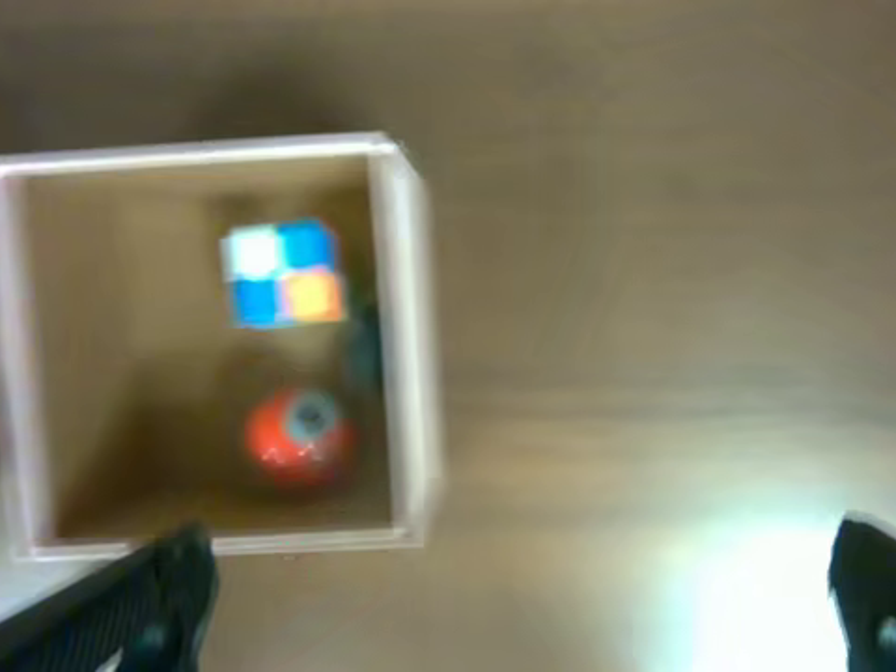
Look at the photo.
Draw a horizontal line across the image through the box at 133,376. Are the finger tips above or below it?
Below
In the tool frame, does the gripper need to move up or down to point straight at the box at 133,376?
Down
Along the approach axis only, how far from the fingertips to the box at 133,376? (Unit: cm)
Approximately 26.0 cm
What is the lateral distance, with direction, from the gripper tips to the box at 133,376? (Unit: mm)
238 mm left
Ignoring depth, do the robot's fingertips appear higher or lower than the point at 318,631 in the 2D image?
Higher
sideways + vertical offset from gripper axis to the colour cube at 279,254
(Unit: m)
0.126 m left and 0.026 m down
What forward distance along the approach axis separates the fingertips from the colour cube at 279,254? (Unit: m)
Approximately 0.244 m
